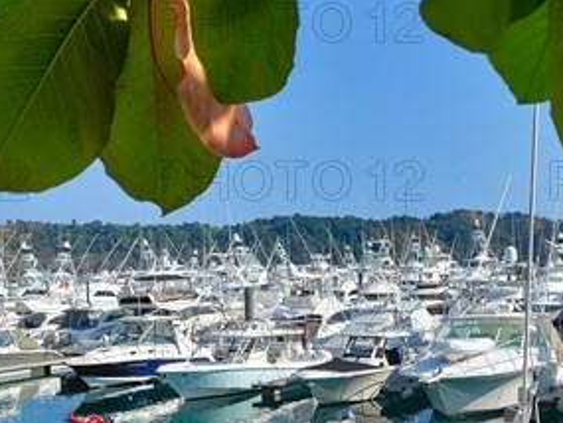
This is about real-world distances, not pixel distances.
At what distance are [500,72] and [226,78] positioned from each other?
0.55 ft

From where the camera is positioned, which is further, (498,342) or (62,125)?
(498,342)

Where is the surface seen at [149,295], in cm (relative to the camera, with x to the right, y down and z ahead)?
(-537, 346, 3427)

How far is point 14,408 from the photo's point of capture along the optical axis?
2261 cm

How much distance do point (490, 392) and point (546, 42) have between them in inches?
735

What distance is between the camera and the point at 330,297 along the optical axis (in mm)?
34015

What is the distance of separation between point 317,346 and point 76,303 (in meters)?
18.7

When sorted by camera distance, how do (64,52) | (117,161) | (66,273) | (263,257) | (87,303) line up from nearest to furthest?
(64,52), (117,161), (87,303), (66,273), (263,257)

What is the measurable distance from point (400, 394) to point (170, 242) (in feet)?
175

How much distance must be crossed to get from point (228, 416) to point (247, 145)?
2056cm

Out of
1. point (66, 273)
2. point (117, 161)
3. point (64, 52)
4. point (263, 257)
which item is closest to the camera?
point (64, 52)

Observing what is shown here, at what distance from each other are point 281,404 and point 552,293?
19884 mm

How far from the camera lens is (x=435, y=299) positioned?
40727mm

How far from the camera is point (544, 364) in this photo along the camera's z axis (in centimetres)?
1893

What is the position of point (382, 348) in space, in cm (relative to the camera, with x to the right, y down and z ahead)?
(283, 386, 2296)

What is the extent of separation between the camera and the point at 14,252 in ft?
216

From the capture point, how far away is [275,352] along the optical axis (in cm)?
2342

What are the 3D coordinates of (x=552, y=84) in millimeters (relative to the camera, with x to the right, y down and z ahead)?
(125, -59, 382)

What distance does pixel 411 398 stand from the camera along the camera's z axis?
69.0 feet

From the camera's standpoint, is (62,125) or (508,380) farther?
(508,380)

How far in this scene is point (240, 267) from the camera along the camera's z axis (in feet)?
133

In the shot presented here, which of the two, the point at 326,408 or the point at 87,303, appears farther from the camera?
the point at 87,303

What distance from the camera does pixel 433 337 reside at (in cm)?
2290
